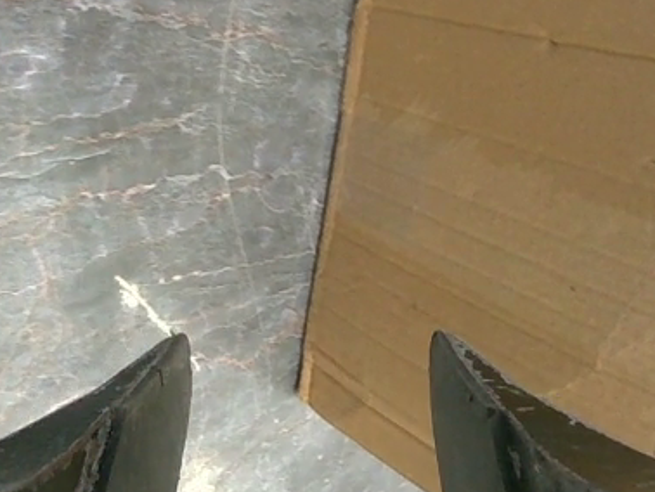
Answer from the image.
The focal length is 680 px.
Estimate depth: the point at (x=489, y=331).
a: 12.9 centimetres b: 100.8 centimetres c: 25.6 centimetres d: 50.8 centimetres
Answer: c
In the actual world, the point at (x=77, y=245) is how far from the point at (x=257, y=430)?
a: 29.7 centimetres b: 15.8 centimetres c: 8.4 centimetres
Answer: b
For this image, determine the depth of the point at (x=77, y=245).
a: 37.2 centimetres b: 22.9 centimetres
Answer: b
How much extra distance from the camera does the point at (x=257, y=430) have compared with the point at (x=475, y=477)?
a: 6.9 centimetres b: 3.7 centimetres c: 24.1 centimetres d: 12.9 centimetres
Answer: c
